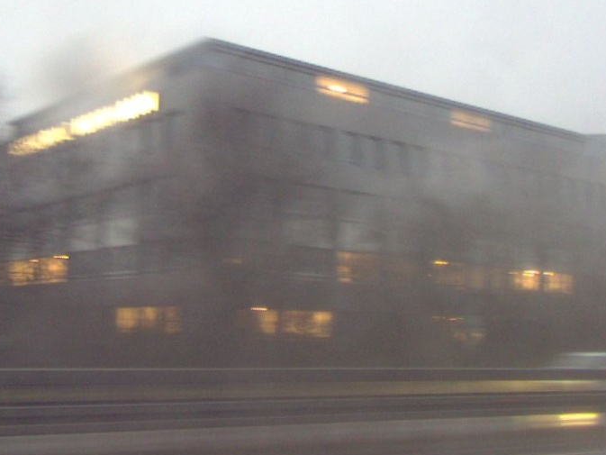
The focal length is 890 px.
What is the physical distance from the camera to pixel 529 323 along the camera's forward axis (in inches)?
1946

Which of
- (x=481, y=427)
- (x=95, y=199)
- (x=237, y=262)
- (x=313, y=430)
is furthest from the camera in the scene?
(x=237, y=262)

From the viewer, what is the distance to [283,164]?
38.4 meters

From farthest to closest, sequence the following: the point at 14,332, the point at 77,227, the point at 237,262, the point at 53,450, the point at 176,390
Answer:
the point at 237,262
the point at 77,227
the point at 14,332
the point at 176,390
the point at 53,450

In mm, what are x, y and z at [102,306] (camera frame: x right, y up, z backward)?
(-6891, -2556, -29953)

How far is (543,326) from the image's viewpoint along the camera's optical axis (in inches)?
1938

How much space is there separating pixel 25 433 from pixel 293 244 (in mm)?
31702

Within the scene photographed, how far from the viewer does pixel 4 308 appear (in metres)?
27.4

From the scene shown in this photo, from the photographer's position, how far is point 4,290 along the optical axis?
1108 inches

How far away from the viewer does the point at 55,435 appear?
965cm

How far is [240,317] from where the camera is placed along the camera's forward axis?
33107 millimetres

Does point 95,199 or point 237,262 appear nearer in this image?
point 95,199

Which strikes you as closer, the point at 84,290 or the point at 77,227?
the point at 84,290

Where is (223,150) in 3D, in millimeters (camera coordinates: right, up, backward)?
(-3117, 2828, -34745)

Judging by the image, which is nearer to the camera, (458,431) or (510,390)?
(458,431)

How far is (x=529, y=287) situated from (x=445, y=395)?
104 ft

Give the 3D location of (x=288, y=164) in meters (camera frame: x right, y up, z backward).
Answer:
(-0.72, 2.56, -38.85)

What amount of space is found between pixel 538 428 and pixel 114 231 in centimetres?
4952

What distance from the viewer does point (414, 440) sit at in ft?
42.4

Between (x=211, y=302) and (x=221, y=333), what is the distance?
4.31 ft

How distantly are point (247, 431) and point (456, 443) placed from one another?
10.3ft

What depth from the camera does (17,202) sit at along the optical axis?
32.2 metres

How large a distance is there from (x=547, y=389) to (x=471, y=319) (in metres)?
40.2
